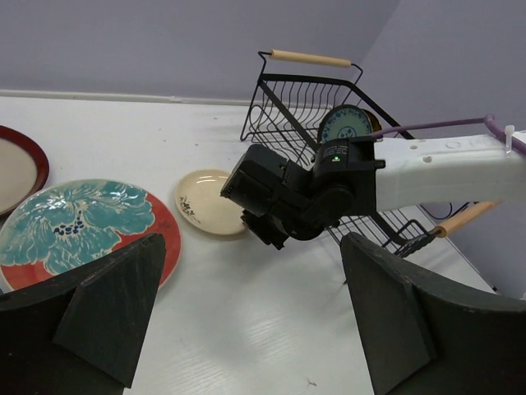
Do the jaws appear to the right of the cream plate seen at x=209, y=211?
yes
To reach the cream plate seen at x=209, y=211, which way would the floral plate seen at x=71, y=222 need to slide across the image, right or left?
right
Does a 0.083 m forward stroke of the gripper carry the fingertips past the floral plate seen at x=71, y=222?
no
